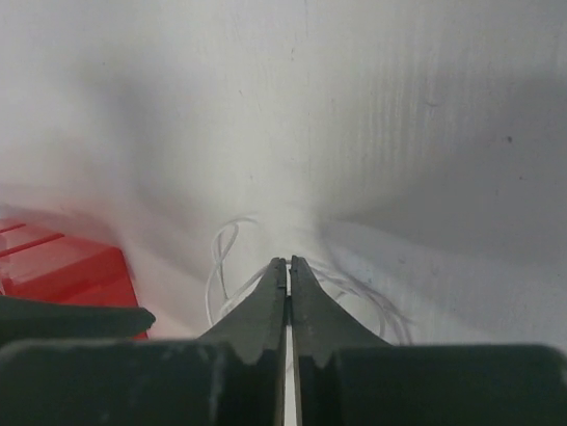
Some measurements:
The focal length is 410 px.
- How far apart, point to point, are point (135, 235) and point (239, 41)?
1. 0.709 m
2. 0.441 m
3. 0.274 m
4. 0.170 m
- 4. 0.170 m
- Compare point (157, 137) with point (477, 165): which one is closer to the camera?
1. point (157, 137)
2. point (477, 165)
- 2. point (477, 165)
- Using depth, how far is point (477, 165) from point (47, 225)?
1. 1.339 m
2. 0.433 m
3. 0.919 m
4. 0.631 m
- 2. 0.433 m
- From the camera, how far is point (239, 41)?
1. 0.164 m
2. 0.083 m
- 1. 0.164 m
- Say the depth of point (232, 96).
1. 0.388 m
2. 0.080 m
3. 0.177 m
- 3. 0.177 m
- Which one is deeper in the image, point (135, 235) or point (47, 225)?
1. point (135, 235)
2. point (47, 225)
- 2. point (47, 225)
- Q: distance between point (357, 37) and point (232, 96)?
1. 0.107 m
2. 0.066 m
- 2. 0.066 m
